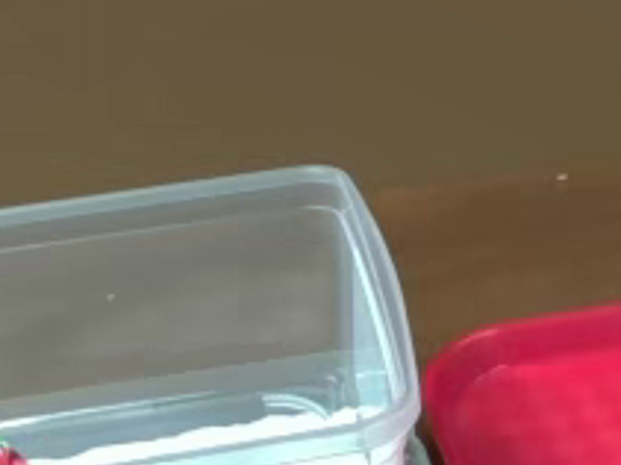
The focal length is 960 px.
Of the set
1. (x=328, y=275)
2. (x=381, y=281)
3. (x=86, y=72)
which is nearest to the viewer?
(x=381, y=281)

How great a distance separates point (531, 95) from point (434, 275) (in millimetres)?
164

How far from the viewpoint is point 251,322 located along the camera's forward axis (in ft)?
1.367

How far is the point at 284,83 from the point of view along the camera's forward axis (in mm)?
593

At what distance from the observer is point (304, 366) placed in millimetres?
428

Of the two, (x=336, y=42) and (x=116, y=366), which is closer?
(x=116, y=366)

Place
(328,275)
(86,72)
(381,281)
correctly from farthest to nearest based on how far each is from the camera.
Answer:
(86,72) > (328,275) > (381,281)

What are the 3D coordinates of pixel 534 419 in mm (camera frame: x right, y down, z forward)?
(92, 77, 386)

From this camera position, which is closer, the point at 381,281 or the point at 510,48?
the point at 381,281

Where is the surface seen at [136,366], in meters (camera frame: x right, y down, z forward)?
(-0.077, 0.060, 0.425)

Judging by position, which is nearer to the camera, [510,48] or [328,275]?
[328,275]

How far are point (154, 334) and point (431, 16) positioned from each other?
280 millimetres

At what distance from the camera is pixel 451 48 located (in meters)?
0.596

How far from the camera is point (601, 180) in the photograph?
23.45 inches

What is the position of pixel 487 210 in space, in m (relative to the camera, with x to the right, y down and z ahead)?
(0.108, -0.013, 0.581)

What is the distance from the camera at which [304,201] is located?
38.3 cm

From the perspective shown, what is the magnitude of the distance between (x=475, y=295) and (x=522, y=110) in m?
0.175

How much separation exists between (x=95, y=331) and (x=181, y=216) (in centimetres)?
6.9

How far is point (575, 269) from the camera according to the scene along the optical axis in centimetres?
50.1

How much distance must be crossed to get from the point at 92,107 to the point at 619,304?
331 mm

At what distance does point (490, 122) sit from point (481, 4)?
0.074m

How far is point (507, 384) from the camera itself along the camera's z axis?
411 mm

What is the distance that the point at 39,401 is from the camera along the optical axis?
42.9 cm
